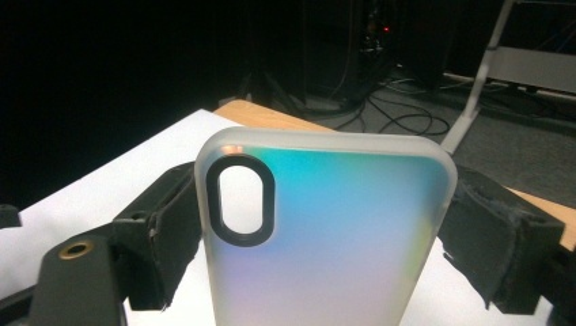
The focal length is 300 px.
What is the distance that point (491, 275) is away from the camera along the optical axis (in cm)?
7.3

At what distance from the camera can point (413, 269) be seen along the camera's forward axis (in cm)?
8.6

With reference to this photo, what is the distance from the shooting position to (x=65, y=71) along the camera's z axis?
880mm

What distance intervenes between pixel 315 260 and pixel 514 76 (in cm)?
169.3

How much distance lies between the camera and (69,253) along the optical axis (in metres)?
0.06

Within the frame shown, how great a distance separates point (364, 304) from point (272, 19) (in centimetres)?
151.5

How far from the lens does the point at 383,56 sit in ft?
6.04

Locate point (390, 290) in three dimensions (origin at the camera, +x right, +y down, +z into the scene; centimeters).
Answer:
(3.2, 3.9, 9.0)

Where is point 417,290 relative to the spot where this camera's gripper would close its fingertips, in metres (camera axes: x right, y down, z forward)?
(0.120, 0.120, 0.178)

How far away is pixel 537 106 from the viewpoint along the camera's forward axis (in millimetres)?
1626

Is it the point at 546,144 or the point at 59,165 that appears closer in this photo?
the point at 59,165

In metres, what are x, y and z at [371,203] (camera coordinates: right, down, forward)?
(0.022, 0.010, 0.076)

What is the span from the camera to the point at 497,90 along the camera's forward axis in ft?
5.90

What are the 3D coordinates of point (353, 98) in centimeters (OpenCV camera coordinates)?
(38.4, -36.9, 170.4)

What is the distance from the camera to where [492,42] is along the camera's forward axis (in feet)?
4.27

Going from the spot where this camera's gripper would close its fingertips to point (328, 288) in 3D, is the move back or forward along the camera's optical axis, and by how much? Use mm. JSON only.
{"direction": "back", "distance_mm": 23}

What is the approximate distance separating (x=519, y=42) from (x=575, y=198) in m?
0.78

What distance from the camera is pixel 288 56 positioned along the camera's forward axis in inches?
59.20

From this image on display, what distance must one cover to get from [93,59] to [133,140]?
1.078ft

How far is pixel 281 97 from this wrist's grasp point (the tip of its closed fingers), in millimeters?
1520

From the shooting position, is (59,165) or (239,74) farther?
(239,74)

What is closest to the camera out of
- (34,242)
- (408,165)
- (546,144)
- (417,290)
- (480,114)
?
(408,165)

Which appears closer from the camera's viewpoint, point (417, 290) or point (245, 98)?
point (417, 290)

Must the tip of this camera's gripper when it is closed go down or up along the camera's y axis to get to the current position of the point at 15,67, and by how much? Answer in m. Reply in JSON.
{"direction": "up", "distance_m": 0.259}

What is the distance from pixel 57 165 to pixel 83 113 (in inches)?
7.20

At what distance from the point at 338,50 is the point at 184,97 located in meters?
0.77

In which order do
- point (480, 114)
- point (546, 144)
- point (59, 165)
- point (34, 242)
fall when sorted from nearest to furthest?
1. point (34, 242)
2. point (59, 165)
3. point (546, 144)
4. point (480, 114)
